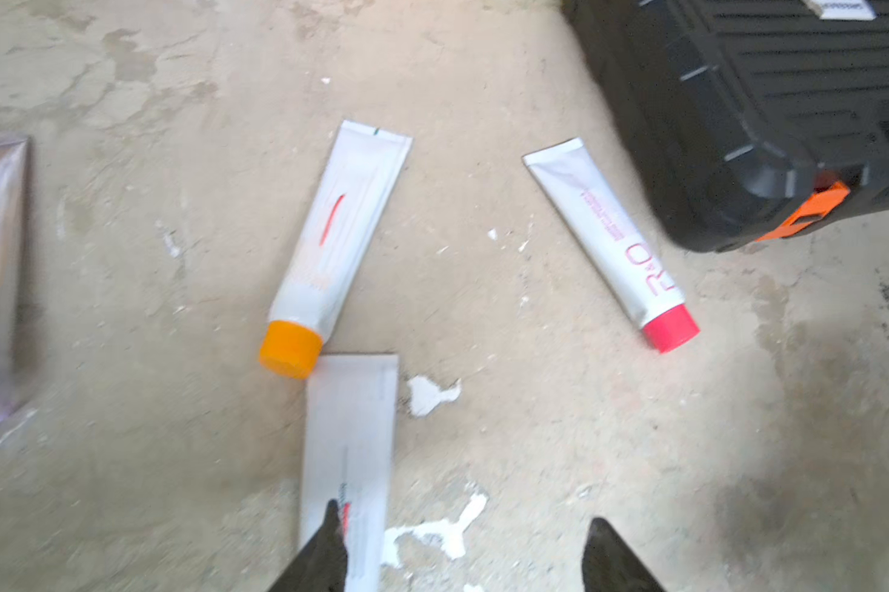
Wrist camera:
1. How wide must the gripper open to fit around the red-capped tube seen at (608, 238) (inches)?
Roughly 1.4 in.
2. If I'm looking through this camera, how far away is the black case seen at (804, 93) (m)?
Roughly 0.264 m from the viewpoint.
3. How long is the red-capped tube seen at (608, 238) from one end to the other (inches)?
Best guess, 6.4 in.
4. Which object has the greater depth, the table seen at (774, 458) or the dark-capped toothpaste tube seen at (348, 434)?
The table is farther.
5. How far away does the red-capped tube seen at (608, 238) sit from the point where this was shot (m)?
It's 0.267 m away.
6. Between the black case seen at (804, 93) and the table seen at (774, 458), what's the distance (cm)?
Best guess: 22.2 cm.
